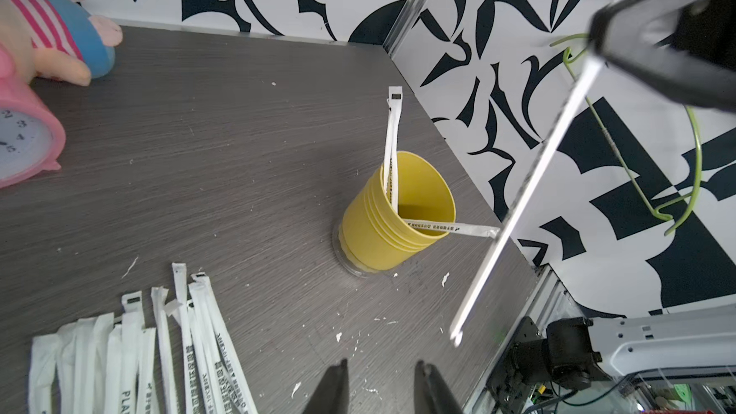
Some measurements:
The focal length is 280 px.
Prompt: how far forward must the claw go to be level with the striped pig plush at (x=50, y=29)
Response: 26.8 cm.

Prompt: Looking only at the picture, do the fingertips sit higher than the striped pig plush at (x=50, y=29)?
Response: No.

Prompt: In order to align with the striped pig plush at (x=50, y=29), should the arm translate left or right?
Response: Left.

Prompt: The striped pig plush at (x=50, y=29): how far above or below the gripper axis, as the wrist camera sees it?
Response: 12.3 cm up.

